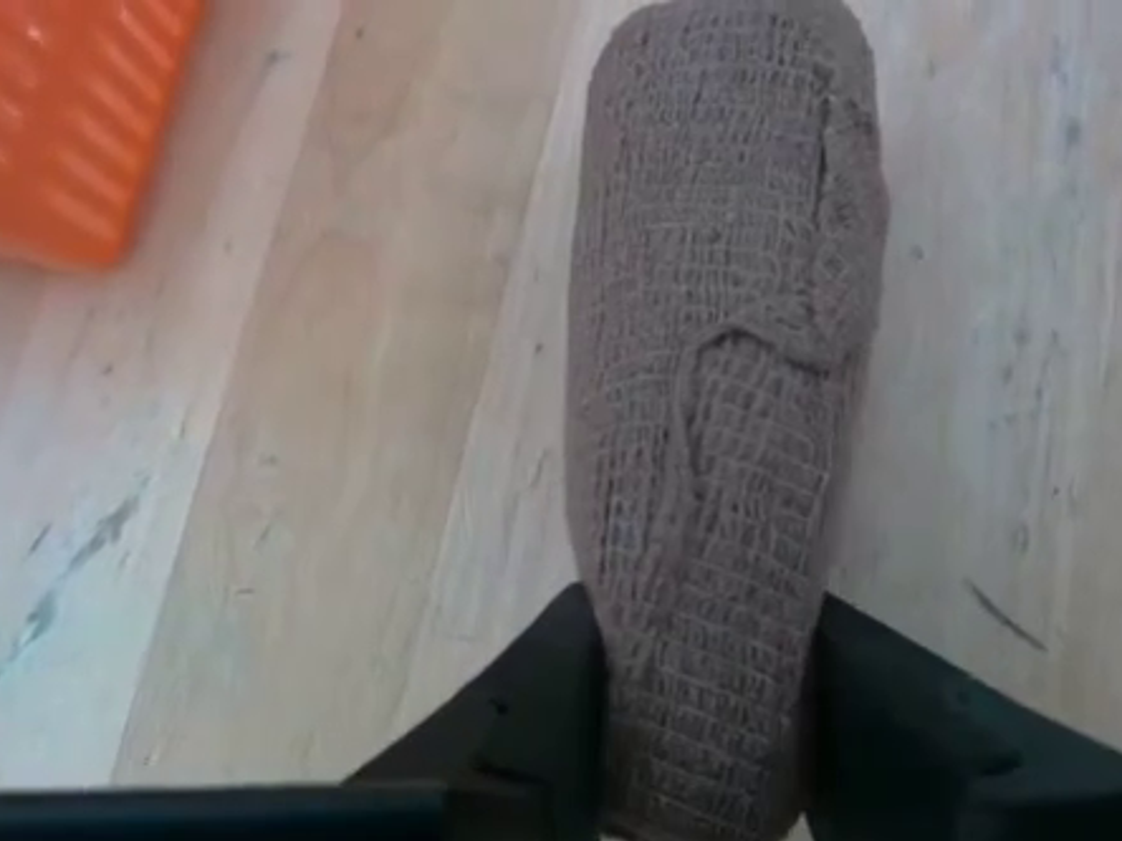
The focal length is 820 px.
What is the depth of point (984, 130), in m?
0.132
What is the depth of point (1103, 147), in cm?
12.8
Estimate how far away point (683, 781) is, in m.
0.082
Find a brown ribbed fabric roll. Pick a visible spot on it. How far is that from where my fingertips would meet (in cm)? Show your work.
Where the fingertips would meet: at (691, 606), depth ≈ 11.0 cm
Brown ribbed fabric roll: at (736, 205), depth ≈ 8.6 cm
Ahead = object depth - fingertip depth = 8.6 - 11.0 = -2.4 cm
Right of the fingertips ≈ 0.3 cm
Down from the fingertips ≈ -4.6 cm
Distance = sqrt(ahead^2 + right^2 + down^2) = sqrt((-2.4)^2 + 0.3^2 + (-4.6)^2) = 5.2 cm
